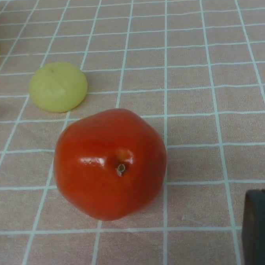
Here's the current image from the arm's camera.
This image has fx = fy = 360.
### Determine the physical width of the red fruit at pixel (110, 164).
Roughly 0.077 metres.

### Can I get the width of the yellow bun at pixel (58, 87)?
Roughly 0.055 metres.

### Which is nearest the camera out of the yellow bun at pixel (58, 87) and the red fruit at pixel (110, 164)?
The red fruit.

